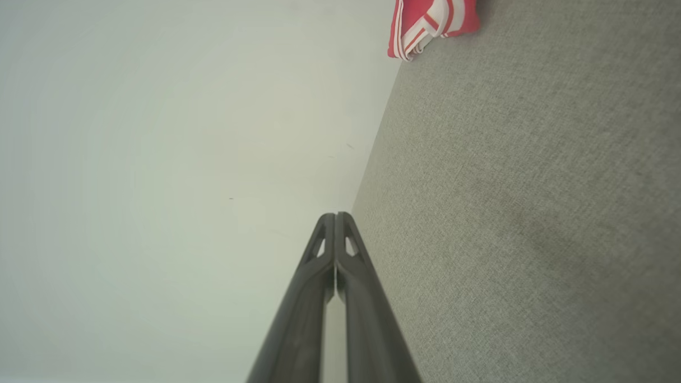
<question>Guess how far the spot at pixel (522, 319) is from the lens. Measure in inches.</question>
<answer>Roughly 5.5 in</answer>
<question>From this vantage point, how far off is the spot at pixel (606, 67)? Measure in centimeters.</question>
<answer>Roughly 12.9 cm</answer>
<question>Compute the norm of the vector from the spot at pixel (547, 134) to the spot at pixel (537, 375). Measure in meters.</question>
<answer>Roughly 0.127 m</answer>
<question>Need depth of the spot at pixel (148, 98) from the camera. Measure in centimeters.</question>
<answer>Roughly 49.2 cm</answer>
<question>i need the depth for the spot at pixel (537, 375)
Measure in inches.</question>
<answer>Roughly 4.9 in</answer>
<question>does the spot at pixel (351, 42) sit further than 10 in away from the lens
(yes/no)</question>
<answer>Yes</answer>
